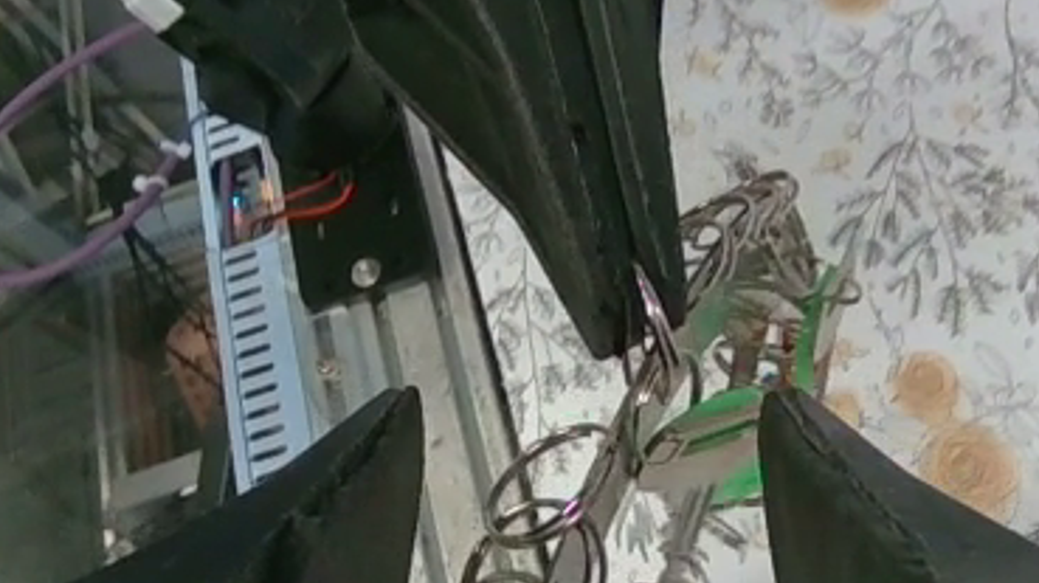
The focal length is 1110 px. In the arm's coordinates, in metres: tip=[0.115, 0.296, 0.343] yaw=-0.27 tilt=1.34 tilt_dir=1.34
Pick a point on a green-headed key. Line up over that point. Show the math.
Green-headed key: pixel (736, 418)
Spot straight below the gripper: (604, 428)
Error right in the image ≈ 0.018 m
Error up in the image ≈ 0.002 m
Image right, in the arm's axes = (cos(yaw), sin(yaw)) = (cos(-0.27), sin(-0.27)) = (0.964, -0.267)
Image up, in the arm's axes = (-sin(yaw), cos(yaw)) = (0.267, 0.964)
Move = error right × image right + error up × image up = 0.018 × (0.964, -0.267) + 0.002 × (0.267, 0.964) = (0.018, -0.003) m
Target = tip + move = (0.115, 0.296) + (0.018, -0.003) = (0.133, 0.293) m
Length of the move = √(0.018² + (-0.003)²) = 0.018 m
Lined up before moving (within 0.02 m)? 0.018 < 0.02, so yes
